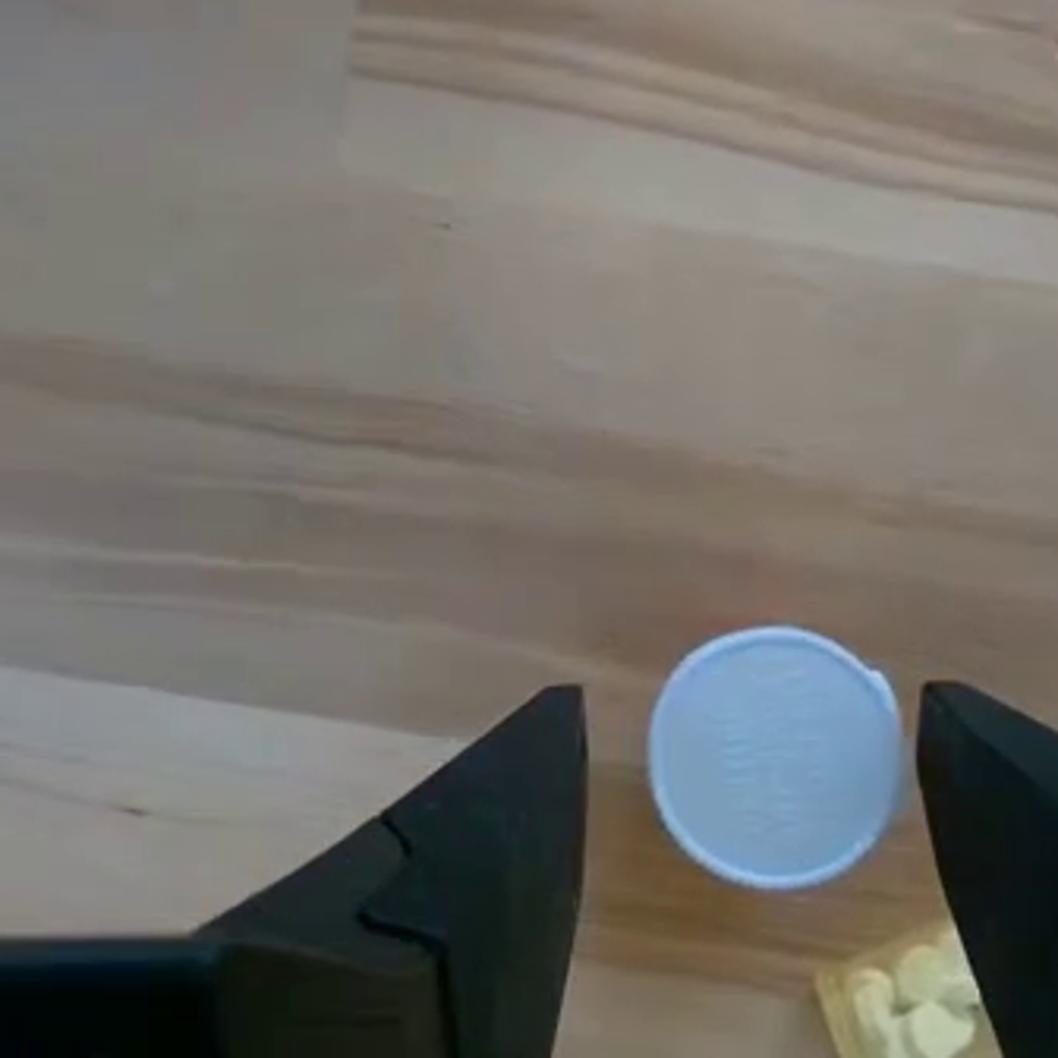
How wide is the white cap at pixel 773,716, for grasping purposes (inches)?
1.1
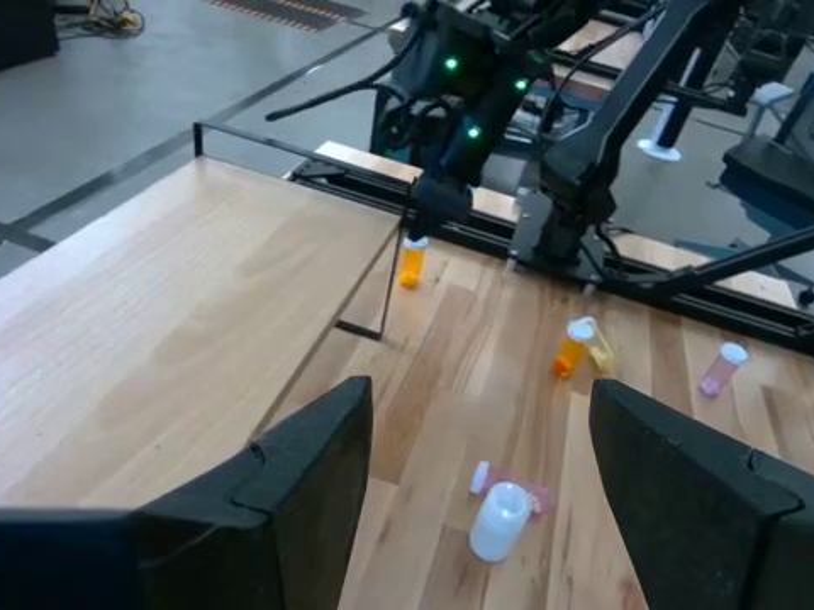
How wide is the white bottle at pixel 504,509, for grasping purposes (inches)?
1.2
